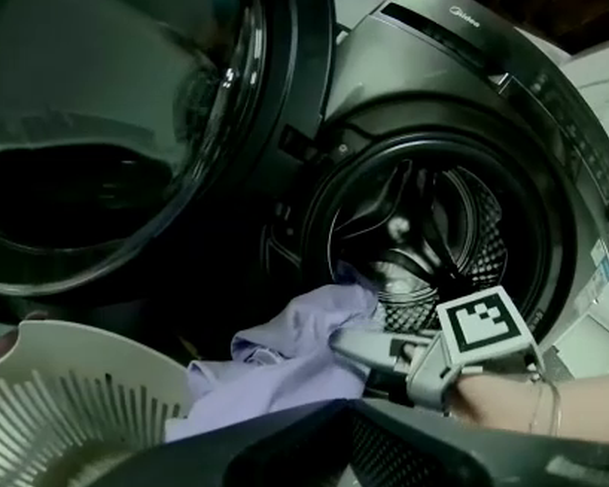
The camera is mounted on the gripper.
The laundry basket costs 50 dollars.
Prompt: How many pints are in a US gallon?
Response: There are 8 pints in a US gallon.

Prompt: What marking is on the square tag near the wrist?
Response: A black and white blocky code pattern.

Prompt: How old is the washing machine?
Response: The photo can't show the machine's age, so I can't tell.

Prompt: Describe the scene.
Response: A front-loading washing machine stands with its round door open. A gripper device by a person's wrist is at a piece of light purple fabric in front of the opening, and a pale slotted basket sits at the lower left.

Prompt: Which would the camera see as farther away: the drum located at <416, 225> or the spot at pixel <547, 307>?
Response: The drum located at <416, 225>.

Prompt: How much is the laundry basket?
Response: 50 dollars

